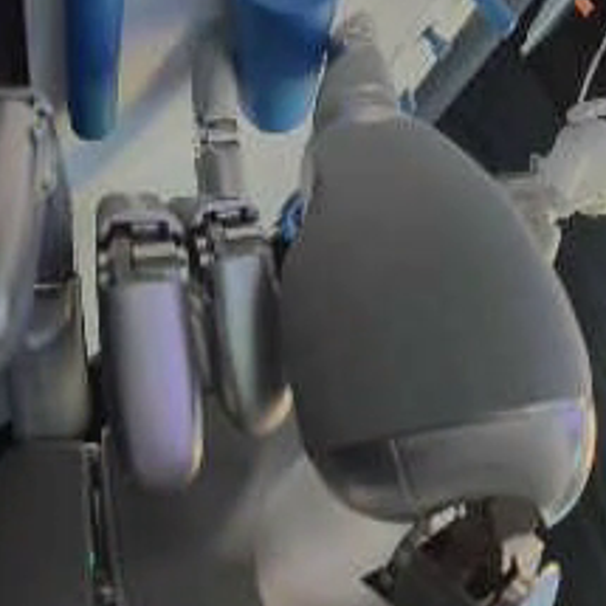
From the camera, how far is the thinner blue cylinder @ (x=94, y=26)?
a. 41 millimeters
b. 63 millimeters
b
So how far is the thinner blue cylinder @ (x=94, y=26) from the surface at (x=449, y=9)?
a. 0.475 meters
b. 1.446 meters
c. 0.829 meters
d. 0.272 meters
d
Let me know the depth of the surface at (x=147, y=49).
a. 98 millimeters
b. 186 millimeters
a
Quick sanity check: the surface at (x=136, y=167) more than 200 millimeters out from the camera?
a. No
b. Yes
a
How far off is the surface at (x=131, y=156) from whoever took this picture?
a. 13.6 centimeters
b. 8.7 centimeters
a
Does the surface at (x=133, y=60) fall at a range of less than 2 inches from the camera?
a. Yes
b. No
b
